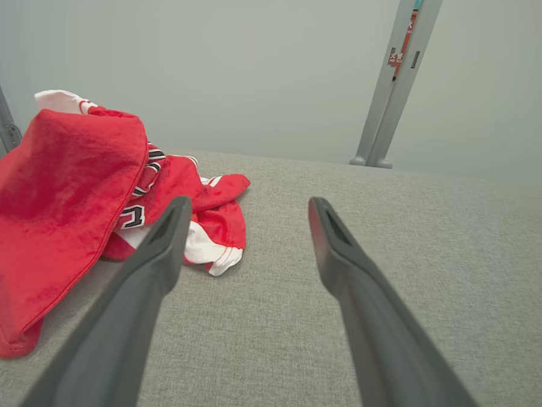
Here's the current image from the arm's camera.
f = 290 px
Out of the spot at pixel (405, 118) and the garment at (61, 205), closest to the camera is the garment at (61, 205).
